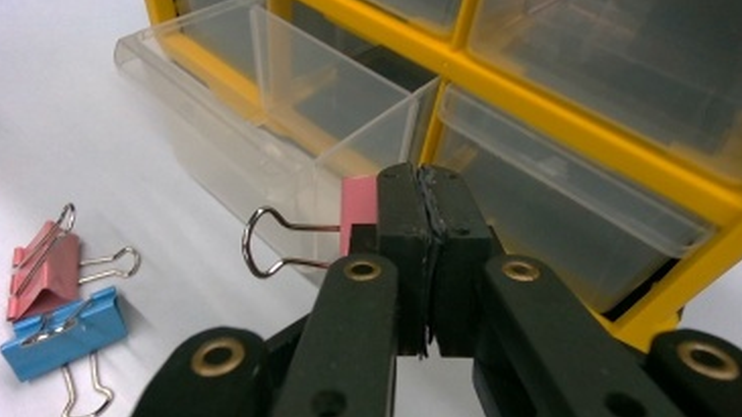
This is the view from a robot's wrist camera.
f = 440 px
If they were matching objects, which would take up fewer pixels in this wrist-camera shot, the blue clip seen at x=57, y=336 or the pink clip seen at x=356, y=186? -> The blue clip
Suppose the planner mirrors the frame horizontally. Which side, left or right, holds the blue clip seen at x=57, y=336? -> Right
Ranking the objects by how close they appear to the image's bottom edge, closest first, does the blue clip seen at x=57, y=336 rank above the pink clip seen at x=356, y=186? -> Yes
